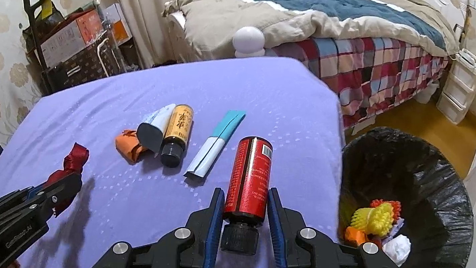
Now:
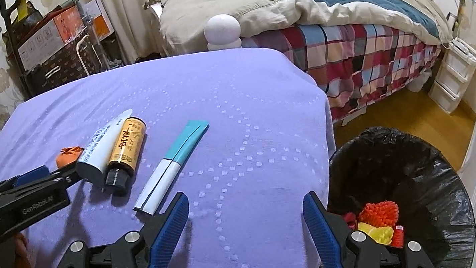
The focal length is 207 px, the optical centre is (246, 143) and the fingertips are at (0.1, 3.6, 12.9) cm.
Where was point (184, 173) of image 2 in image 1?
[227, 148]
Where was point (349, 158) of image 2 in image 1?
[357, 154]
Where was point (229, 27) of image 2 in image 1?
[255, 38]
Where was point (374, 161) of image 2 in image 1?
[379, 157]
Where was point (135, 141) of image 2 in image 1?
[187, 123]
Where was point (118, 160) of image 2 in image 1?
[174, 136]
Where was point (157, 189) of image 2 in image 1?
[207, 158]
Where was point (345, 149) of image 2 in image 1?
[354, 143]
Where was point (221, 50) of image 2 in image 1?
[248, 57]
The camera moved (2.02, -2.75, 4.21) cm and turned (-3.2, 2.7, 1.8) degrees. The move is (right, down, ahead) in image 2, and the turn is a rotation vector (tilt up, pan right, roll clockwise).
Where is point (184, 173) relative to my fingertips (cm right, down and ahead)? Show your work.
Same point in image 1: (227, 148)
Lens distortion: small
With the camera's turn undone = (227, 148) rotated by (3.2, -2.7, -1.8) degrees = (217, 137)
Shift in y = 137 - 173 = -36 px
Pixels from centre = 137 - 143 = -6 px
Depth = (focal length * move down - pixels from centre * move ahead) / shift = (207 * (-2.75) - (-6) * 4.21) / (-36) = (-569.25 - (-25.26)) / (-36) = -543.99 / (-36) = 15.1 cm
Right of the camera: about -4.7 cm
Down from the camera: about 2.3 cm
From the fingertips = (right, down, depth) - fingertips = (-4.7, 2.3, 15.1) - (0.1, 3.6, 12.9) = (-4.8, -1.3, 2.2) cm
Would the fingertips close on that exact spot? no
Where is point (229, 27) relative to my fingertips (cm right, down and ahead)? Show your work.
Same point in image 1: (255, 38)
Lens distortion: too large to triangulate
Depth: about 28.3 cm
Right of the camera: about -2.6 cm
Down from the camera: about -18.0 cm
From the fingertips = (right, down, depth) - fingertips = (-2.6, -18.0, 28.3) - (0.1, 3.6, 12.9) = (-2.7, -21.6, 15.4) cm
Would the fingertips close on that exact spot? no
